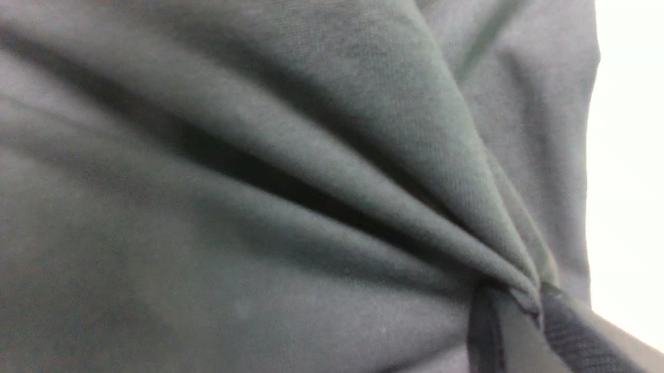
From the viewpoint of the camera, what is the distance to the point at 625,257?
20.0 centimetres

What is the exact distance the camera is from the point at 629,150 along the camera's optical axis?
20.2cm

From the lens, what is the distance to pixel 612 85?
199 millimetres

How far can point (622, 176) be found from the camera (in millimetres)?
199

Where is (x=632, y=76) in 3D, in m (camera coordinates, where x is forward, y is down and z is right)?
(0.202, -0.051, 0.125)

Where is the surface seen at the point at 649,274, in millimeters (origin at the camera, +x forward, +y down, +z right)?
(202, 34, 132)

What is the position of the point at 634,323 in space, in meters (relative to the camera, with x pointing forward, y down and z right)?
(0.200, 0.054, 0.124)

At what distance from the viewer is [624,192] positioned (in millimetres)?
199

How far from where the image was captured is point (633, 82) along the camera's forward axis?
0.203m

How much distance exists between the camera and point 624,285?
0.200 meters

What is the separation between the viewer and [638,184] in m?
0.201

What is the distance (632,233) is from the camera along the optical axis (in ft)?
0.657
